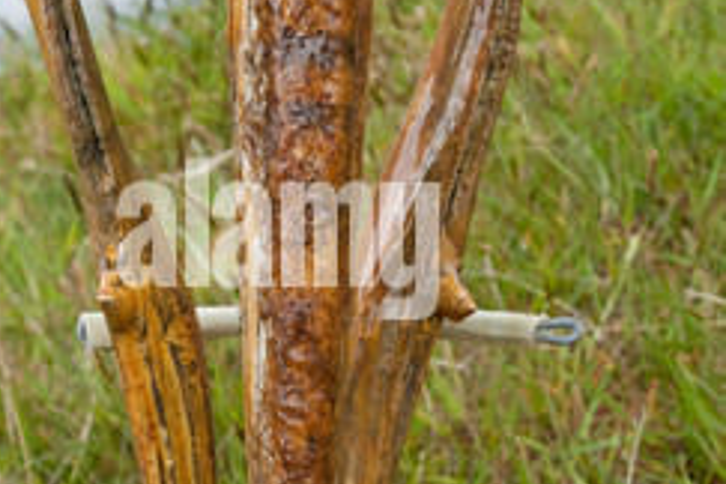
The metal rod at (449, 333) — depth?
approximately 108.8 centimetres
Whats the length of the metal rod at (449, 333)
approximately 29.1 centimetres
